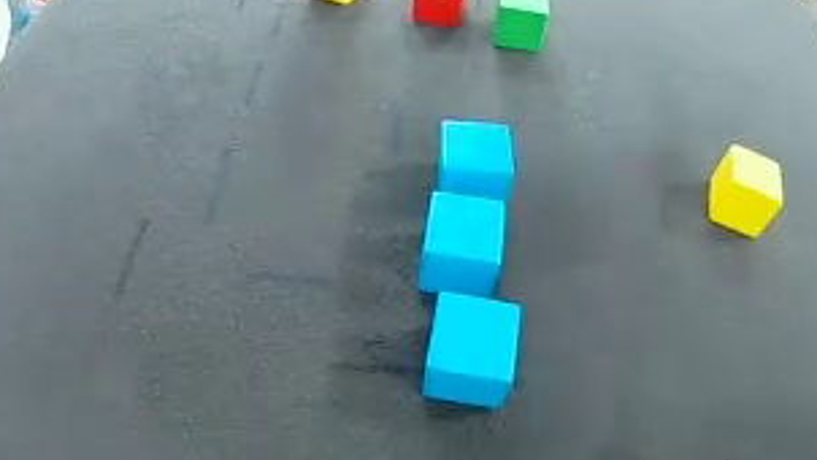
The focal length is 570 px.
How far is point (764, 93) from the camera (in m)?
0.337
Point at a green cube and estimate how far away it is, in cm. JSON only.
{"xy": [520, 23], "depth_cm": 31.3}
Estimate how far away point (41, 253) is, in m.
0.234
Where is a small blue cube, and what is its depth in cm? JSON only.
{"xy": [472, 347], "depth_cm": 19.4}
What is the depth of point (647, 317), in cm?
23.8
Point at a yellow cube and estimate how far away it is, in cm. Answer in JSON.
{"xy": [750, 182], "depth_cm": 24.4}
